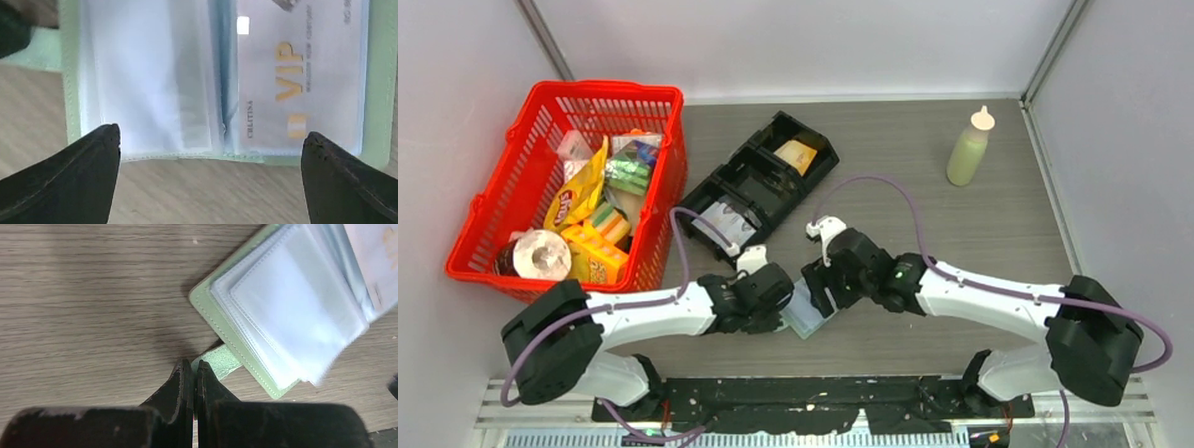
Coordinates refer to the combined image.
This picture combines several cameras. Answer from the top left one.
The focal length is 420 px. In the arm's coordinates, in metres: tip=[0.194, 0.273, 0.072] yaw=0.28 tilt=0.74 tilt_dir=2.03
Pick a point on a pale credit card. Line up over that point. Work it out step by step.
Pale credit card: pixel (300, 56)
Spot straight below the gripper: (227, 109)
Gap right in the picture ~ 0.033 m
Gap up in the picture ~ 0.025 m
Picture right, in the arm's axes = (cos(yaw), sin(yaw)) = (cos(0.28), sin(0.28)) = (0.961, 0.276)
Picture up, in the arm's axes = (-sin(yaw), cos(yaw)) = (-0.276, 0.961)
Move = gap right * picture right + gap up * picture up = 0.033 * (0.961, 0.276) + 0.025 * (-0.276, 0.961) = (0.025, 0.033) m
New position = tip + move = (0.194, 0.273) + (0.025, 0.033) = (0.219, 0.306) m
Distance to move = sqrt(0.025**2 + 0.033**2) = 0.041 m
Lined up to begin with (within 0.02 m)? 0.041 >= 0.02, so no
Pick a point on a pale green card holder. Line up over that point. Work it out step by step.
Pale green card holder: pixel (387, 49)
Spot straight below the gripper: (227, 109)
Gap right in the picture ~ 0.072 m
Gap up in the picture ~ 0.028 m
Picture right, in the arm's axes = (cos(yaw), sin(yaw)) = (cos(0.28), sin(0.28)) = (0.961, 0.276)
Picture up, in the arm's axes = (-sin(yaw), cos(yaw)) = (-0.276, 0.961)
Move = gap right * picture right + gap up * picture up = 0.072 * (0.961, 0.276) + 0.028 * (-0.276, 0.961) = (0.061, 0.047) m
New position = tip + move = (0.194, 0.273) + (0.061, 0.047) = (0.255, 0.320) m
Distance to move = sqrt(0.061**2 + 0.047**2) = 0.077 m
Lined up to begin with (within 0.02 m)? 0.077 >= 0.02, so no
